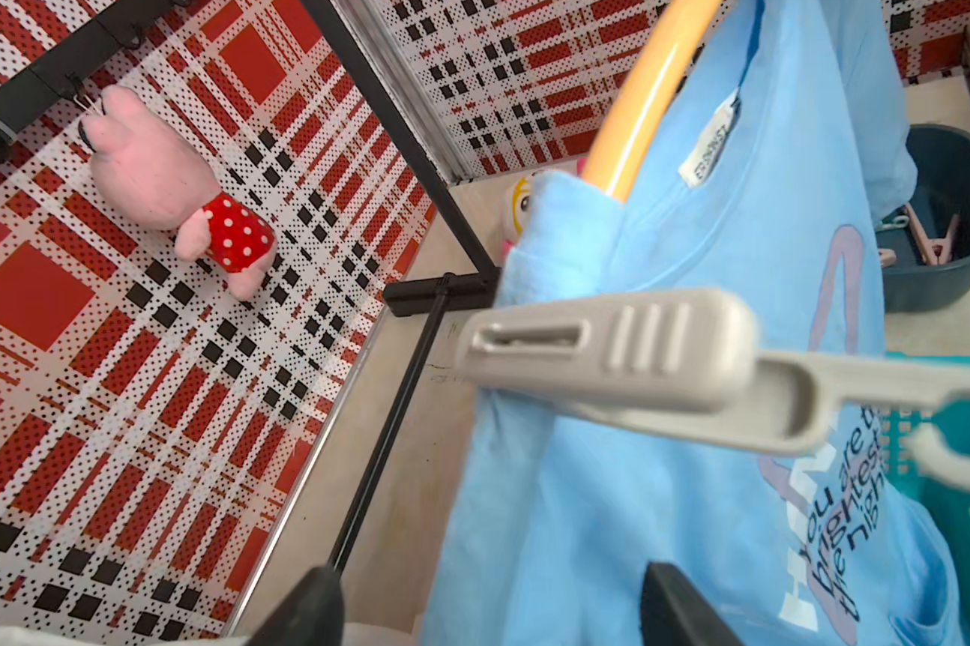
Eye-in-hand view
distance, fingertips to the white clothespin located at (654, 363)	5.9cm
